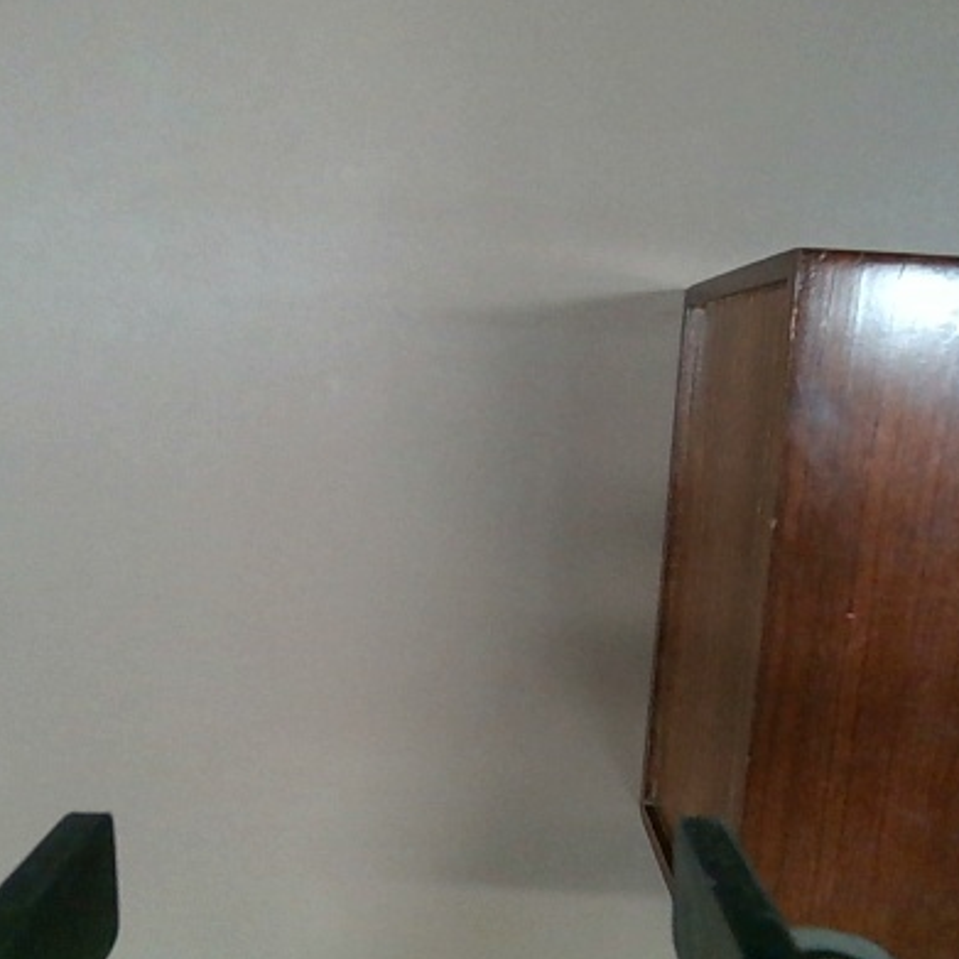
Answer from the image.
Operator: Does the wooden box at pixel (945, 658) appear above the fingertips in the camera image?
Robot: Yes.
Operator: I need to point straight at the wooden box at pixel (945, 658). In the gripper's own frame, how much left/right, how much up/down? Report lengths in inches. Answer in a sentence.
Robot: To line the gripper up with the wooden box at pixel (945, 658) in its own frame, it should move 9 in right and 1 in down.
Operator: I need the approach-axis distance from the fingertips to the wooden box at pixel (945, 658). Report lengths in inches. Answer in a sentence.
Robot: Along the tool axis, the wooden box sits beyond the tool tip by 9 in.
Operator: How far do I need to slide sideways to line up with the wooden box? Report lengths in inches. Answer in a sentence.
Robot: The sideways correction needed to align the end effector with the wooden box is 9 in right.
